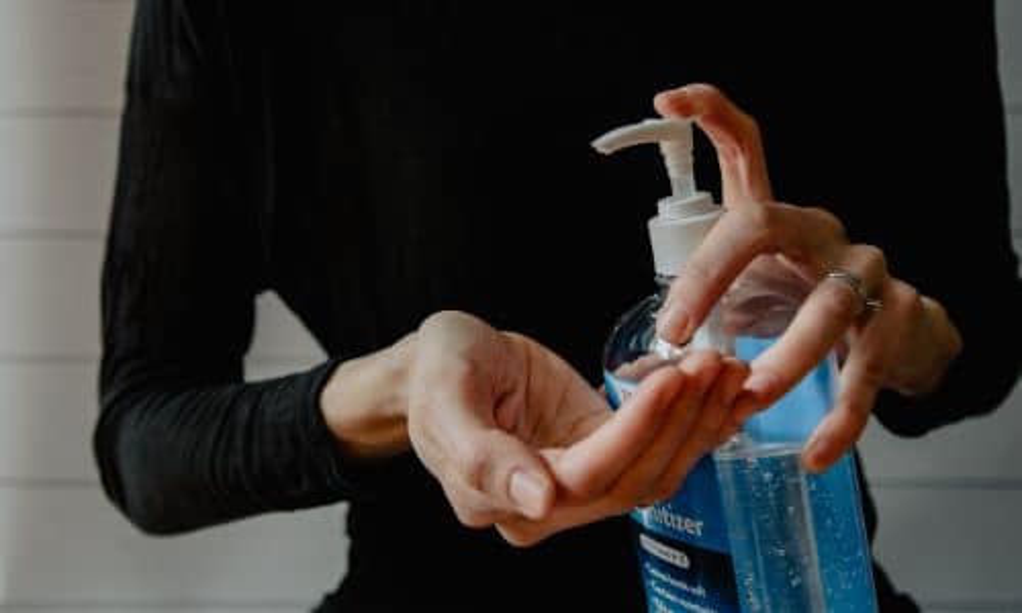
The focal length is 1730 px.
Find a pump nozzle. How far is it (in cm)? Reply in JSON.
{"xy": [683, 191], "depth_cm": 71.1}
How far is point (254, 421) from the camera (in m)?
0.862
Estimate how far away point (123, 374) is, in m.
0.944
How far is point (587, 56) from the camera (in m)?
0.926
